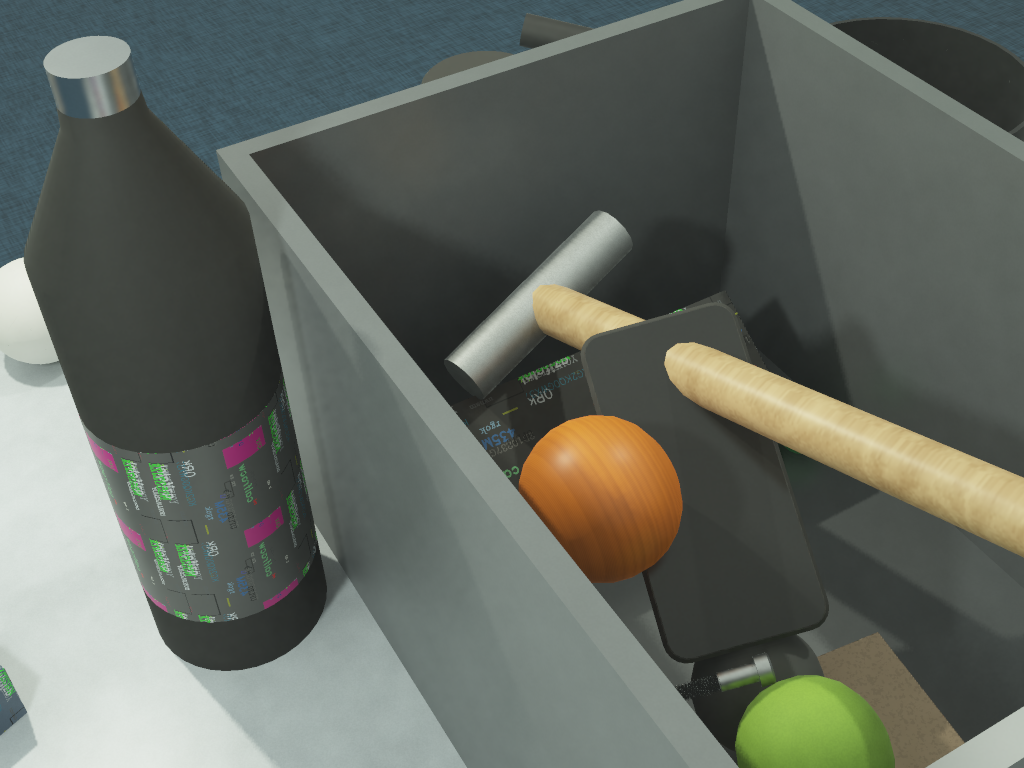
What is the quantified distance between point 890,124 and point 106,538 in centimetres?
45.8

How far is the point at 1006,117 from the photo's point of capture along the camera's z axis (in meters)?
0.87

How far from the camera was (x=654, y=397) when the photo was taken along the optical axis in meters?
0.55

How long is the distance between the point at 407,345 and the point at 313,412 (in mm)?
105

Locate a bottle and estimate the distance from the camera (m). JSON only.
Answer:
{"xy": [173, 368], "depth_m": 0.499}

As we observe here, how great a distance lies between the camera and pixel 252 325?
519 mm

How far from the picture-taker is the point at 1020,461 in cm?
61.9

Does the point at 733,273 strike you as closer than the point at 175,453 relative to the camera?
No

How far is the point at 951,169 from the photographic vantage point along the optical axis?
587 millimetres

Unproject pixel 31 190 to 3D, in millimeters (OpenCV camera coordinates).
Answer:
(-780, -314, 2093)

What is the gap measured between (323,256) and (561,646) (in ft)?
0.64

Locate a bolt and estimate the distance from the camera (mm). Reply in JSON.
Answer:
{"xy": [732, 678], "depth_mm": 503}

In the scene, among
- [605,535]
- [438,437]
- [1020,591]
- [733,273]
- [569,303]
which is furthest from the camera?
[733,273]

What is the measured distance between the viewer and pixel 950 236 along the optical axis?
23.78 inches

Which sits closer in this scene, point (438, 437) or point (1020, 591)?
point (438, 437)

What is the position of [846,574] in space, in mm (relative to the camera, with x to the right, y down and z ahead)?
(172, 98, 662)

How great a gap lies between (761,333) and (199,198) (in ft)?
1.31

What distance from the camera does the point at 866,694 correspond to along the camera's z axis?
21.91 inches

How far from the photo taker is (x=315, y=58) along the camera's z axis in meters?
2.38
